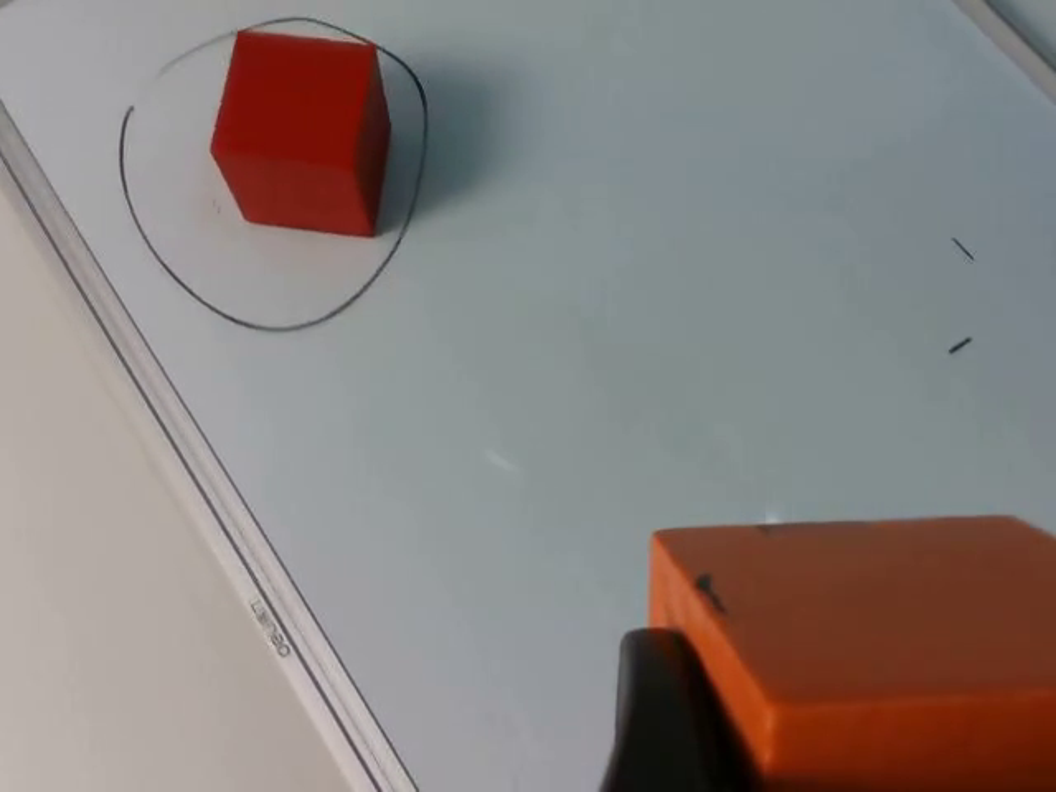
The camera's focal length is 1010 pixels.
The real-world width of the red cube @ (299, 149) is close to 66 mm.
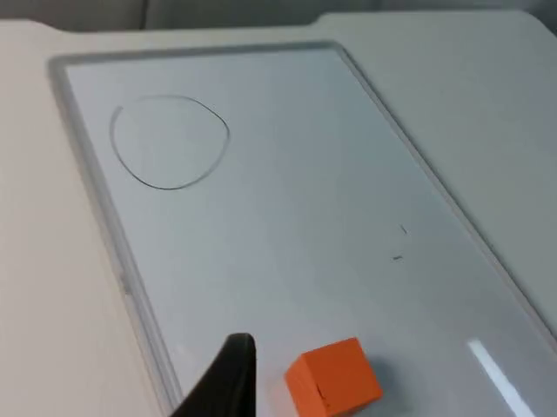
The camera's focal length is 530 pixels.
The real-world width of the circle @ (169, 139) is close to 116 mm.
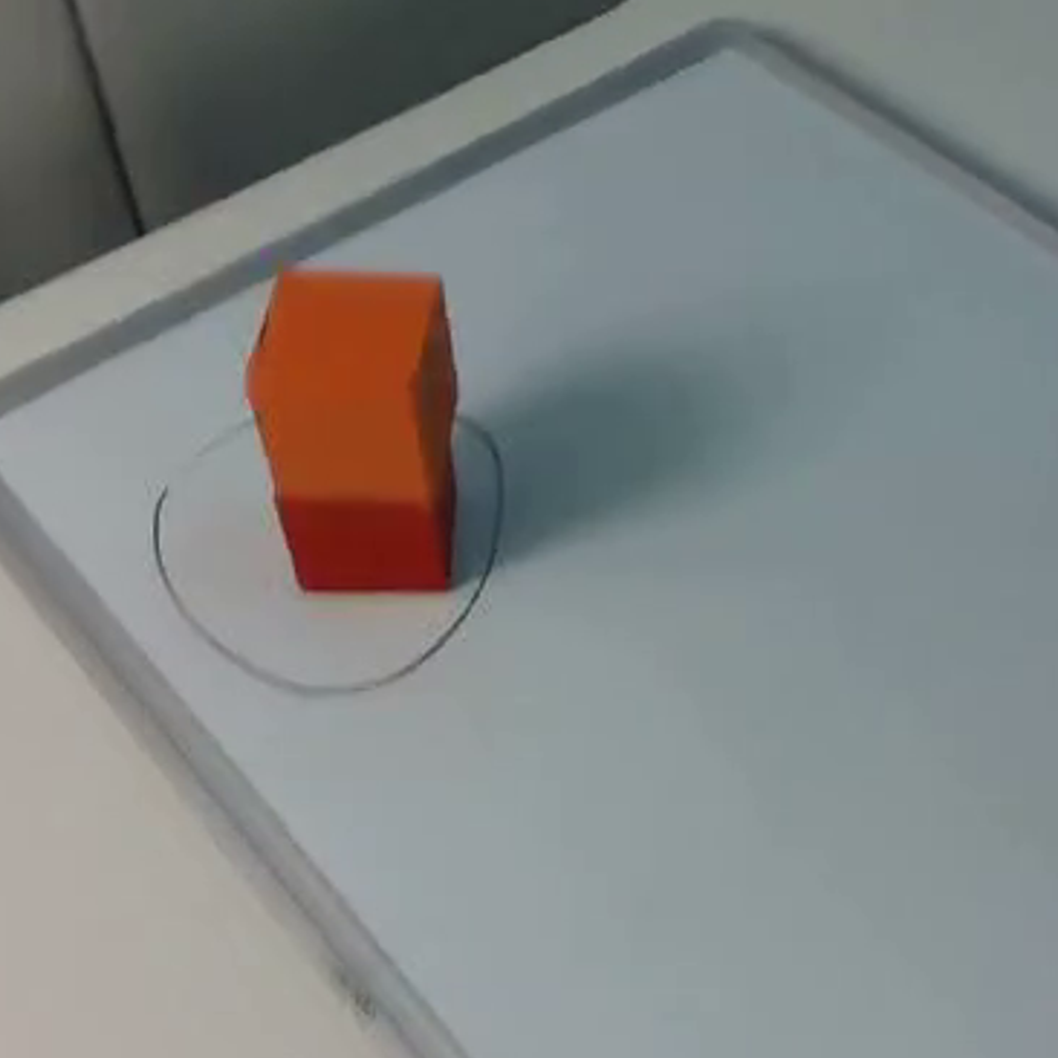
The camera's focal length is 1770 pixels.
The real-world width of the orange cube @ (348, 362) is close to 57 mm.
